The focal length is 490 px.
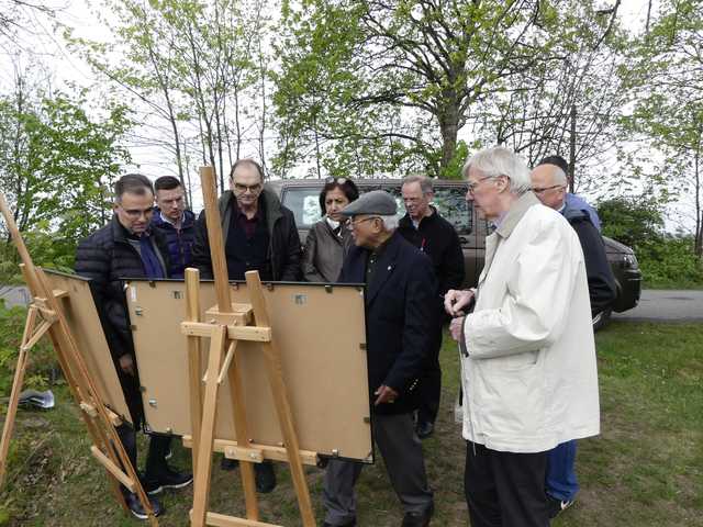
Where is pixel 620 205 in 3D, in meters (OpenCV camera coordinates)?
(6.77, -1.45, 12.44)

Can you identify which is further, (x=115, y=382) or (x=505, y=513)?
(x=115, y=382)

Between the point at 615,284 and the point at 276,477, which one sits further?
the point at 276,477

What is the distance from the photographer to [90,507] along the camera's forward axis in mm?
2824

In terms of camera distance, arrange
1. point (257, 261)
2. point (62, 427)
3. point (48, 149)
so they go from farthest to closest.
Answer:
point (48, 149)
point (62, 427)
point (257, 261)

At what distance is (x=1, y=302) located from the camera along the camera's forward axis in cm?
347

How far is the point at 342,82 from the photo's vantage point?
10.6m

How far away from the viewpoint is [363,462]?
1899 millimetres

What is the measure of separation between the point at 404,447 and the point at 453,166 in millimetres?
6556

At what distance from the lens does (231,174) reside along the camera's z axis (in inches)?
114

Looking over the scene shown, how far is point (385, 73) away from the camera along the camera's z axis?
442 inches

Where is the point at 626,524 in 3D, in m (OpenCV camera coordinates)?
(1.44, 1.37, 2.59)

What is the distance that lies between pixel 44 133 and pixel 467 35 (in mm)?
7602

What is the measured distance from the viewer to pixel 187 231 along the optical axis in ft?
12.3

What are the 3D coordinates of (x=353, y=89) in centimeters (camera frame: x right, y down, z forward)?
(4, -378, 1072)

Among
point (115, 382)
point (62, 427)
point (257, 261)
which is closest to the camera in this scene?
point (115, 382)

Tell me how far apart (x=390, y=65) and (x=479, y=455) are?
1046cm

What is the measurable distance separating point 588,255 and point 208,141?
10804 mm

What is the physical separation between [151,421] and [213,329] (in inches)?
30.2

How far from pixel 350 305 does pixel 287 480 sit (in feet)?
6.09

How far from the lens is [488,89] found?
9.33 m

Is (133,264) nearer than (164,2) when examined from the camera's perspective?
Yes

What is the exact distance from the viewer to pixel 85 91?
9.09m
